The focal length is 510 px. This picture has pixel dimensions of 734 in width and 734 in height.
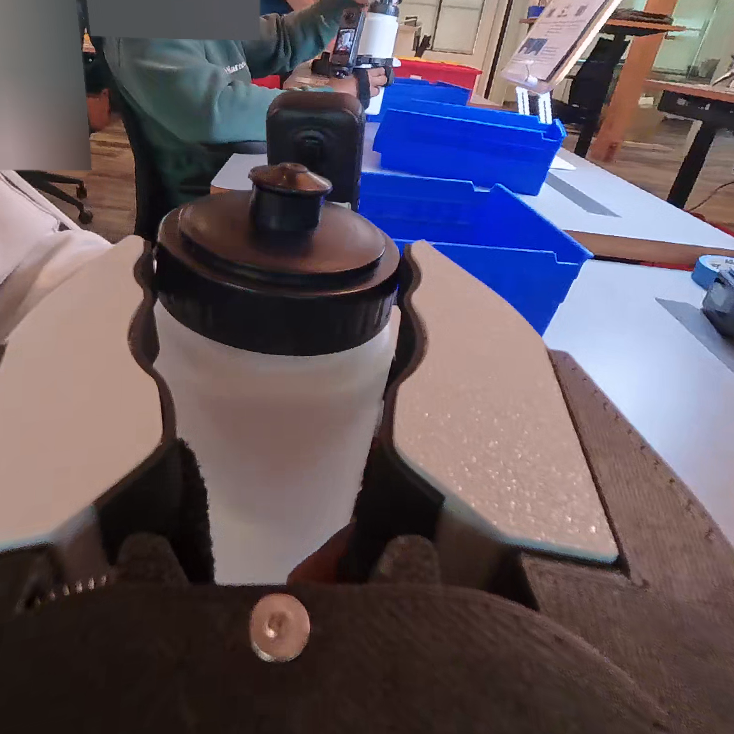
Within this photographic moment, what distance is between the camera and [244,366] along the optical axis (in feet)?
0.397

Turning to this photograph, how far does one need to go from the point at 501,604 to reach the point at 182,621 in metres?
0.032

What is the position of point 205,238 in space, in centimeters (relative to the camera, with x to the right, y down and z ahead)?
(-3.9, -3.1, 11.4)

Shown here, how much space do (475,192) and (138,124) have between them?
2.207 ft

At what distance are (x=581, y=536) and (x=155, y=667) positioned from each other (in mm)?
51

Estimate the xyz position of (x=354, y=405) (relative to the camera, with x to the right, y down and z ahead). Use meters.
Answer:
(-0.005, 0.009, 0.143)

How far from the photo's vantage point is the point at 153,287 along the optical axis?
0.112 metres

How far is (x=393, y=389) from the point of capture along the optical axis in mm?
87

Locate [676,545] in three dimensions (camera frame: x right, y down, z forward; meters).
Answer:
(0.035, 0.020, 0.074)

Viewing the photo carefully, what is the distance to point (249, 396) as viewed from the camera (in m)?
0.126

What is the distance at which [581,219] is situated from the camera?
2.581 ft

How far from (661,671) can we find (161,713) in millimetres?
49

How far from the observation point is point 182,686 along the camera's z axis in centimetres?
5.0

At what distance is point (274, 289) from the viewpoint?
11.1 centimetres

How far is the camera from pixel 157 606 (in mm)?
54

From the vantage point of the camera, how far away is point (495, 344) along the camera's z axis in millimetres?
98
